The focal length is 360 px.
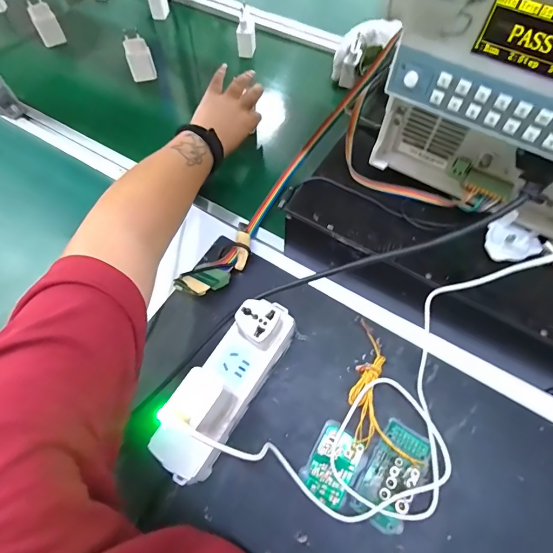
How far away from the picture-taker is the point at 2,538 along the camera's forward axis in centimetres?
15.3

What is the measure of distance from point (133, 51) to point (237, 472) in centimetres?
62.7

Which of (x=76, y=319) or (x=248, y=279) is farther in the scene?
(x=248, y=279)

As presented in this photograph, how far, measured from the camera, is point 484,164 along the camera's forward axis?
306 millimetres

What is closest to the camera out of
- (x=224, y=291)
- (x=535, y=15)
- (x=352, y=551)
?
(x=535, y=15)

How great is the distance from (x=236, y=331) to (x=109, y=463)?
161 mm

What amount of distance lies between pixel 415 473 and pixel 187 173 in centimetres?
35.4

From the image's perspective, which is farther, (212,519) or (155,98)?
(155,98)

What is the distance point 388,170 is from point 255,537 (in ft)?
1.199

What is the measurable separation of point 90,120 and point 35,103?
8.8 centimetres

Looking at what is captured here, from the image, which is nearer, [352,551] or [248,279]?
[352,551]

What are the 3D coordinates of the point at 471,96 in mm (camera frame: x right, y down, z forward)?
(128, -118, 228)

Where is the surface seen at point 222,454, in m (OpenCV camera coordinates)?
(-0.050, 0.166, 0.346)

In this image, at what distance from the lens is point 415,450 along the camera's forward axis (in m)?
0.340

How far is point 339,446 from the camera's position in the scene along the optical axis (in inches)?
13.33

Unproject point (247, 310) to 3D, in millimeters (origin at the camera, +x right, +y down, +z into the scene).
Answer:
(-28, 31, 341)

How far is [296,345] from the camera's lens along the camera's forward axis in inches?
15.33

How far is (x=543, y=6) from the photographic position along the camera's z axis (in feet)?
0.583

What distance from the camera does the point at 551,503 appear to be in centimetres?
31.9

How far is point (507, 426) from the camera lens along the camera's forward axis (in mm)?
348

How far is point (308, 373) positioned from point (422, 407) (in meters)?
0.115

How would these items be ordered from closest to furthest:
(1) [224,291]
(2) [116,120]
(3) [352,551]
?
(3) [352,551] → (1) [224,291] → (2) [116,120]

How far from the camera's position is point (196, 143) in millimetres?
403
